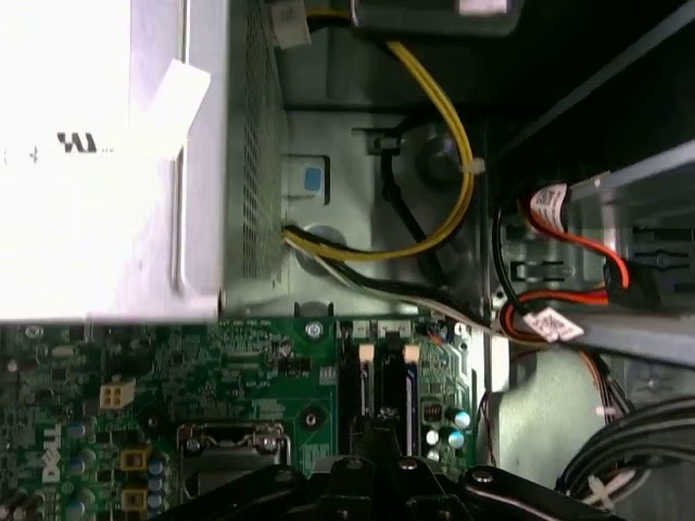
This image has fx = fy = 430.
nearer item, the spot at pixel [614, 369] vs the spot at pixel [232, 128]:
The spot at pixel [232, 128].
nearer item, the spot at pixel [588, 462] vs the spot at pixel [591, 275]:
The spot at pixel [588, 462].
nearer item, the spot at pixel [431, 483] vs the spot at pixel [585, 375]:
The spot at pixel [431, 483].
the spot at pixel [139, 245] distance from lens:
70 millimetres.
